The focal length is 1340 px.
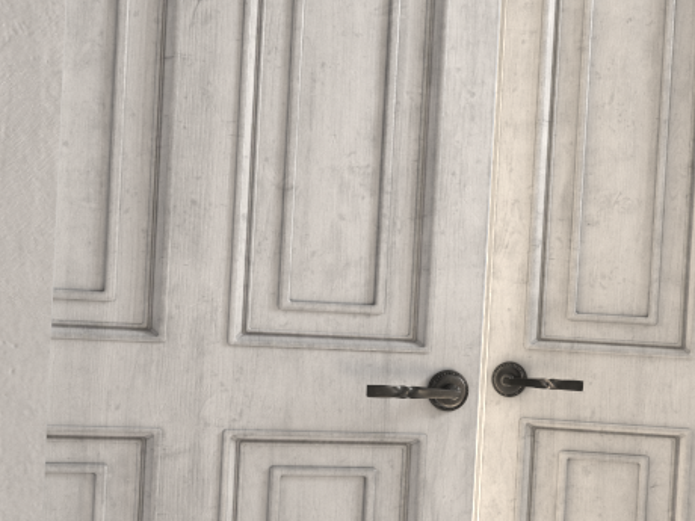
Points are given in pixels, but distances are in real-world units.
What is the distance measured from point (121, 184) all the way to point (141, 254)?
0.13 meters

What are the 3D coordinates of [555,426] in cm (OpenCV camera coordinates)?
(46, 37, 295)

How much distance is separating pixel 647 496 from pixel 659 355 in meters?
0.32

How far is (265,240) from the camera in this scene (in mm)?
2524

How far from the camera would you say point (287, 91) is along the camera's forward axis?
2.54 meters

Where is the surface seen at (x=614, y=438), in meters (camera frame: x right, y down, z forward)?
(0.59, 0.40, 2.93)

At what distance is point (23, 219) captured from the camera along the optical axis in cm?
242

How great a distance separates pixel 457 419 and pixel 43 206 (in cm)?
85

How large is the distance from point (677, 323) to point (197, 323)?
3.56 feet

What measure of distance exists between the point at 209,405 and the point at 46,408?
281mm

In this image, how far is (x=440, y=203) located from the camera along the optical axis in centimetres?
256

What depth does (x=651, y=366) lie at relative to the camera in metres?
2.89

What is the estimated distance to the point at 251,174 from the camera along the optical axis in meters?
2.52

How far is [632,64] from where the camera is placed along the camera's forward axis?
116 inches

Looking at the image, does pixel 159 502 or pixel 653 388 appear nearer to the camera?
pixel 159 502

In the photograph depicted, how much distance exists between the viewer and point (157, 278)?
97.7 inches

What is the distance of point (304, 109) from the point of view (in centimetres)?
254

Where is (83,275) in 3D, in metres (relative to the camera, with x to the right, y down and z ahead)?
(-0.47, 0.03, 2.47)

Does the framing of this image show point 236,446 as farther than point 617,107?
No

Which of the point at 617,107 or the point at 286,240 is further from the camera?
the point at 617,107

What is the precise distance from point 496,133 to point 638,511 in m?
0.91
